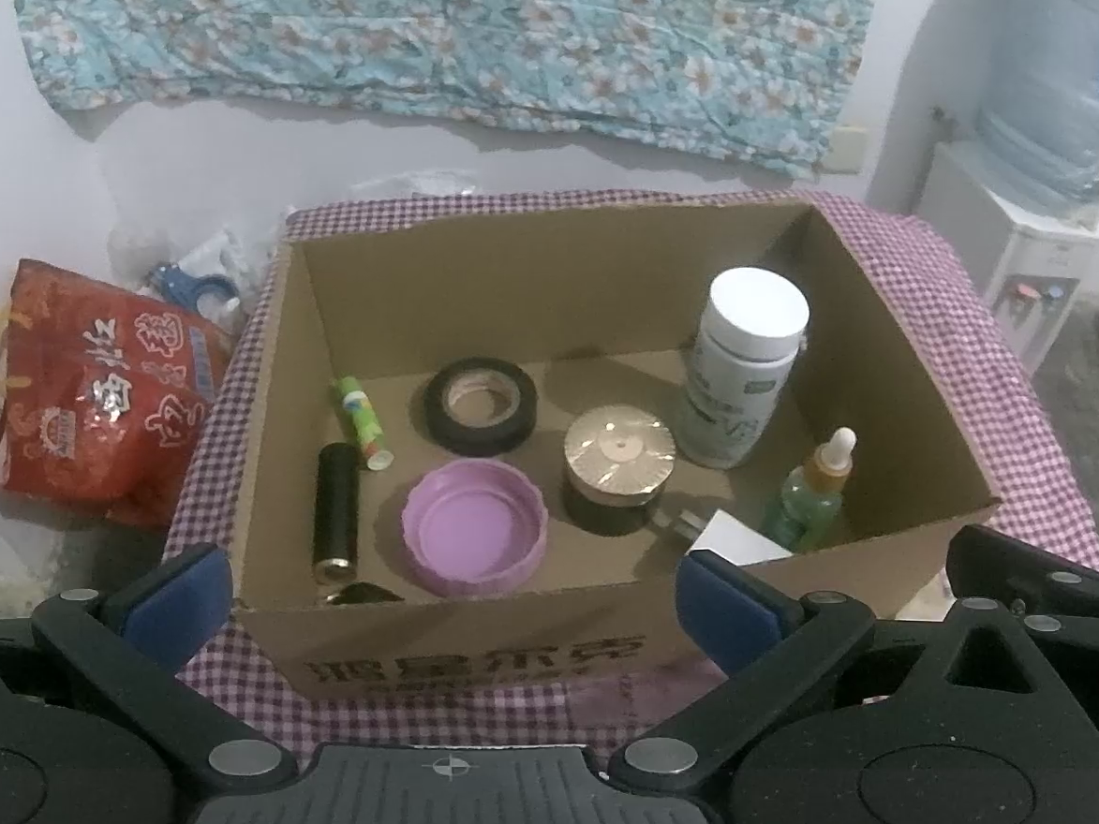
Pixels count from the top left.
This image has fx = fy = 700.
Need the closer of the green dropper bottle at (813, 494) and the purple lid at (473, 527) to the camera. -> green dropper bottle
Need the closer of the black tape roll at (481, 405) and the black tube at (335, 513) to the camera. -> black tube
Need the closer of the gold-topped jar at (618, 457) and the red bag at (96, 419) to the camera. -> gold-topped jar
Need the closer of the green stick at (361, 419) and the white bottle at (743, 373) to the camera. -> white bottle
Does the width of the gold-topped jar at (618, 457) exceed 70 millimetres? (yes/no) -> No
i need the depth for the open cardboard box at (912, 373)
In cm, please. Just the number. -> 28
